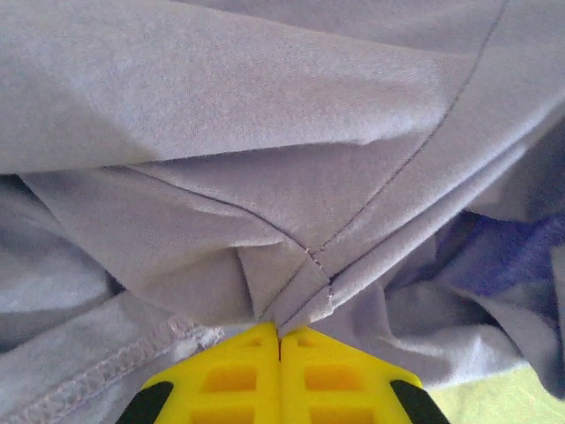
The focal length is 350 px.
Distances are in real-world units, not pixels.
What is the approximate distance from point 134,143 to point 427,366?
0.364ft

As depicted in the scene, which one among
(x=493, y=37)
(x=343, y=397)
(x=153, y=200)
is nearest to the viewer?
(x=343, y=397)

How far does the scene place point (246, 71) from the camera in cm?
7.6

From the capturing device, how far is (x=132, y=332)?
0.331ft

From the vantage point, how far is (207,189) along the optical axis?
8.1 cm

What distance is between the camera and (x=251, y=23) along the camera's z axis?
0.078 m

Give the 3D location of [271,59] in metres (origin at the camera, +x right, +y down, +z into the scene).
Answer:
(-0.001, -0.035, 0.078)

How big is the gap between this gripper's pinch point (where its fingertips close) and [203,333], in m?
0.024

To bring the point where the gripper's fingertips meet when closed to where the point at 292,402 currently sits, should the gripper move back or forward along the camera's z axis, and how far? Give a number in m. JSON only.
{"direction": "back", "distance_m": 0.036}

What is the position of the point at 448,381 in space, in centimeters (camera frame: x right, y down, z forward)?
(5.7, 5.6, 11.4)

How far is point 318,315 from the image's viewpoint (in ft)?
0.274

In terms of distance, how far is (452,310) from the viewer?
13.6 centimetres

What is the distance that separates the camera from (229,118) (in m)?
0.074

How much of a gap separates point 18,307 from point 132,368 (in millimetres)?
35

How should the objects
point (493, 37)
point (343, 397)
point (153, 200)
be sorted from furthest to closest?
point (493, 37) → point (153, 200) → point (343, 397)

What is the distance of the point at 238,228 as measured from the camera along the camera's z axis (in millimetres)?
82

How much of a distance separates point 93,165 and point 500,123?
0.102 m

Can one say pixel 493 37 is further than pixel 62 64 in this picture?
Yes

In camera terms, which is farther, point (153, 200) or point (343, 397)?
point (153, 200)

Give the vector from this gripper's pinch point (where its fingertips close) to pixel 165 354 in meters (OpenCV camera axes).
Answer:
(-0.033, 0.006, 0.008)

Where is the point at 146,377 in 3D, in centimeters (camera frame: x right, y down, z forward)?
(-3.7, 4.7, 9.9)

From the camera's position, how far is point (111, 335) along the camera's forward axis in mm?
100

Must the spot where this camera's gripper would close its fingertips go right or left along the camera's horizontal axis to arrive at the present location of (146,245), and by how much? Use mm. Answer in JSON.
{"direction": "left", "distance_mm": 33}

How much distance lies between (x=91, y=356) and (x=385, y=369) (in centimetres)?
8.0

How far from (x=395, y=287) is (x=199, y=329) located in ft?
0.289

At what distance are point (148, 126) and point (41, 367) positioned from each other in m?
0.073
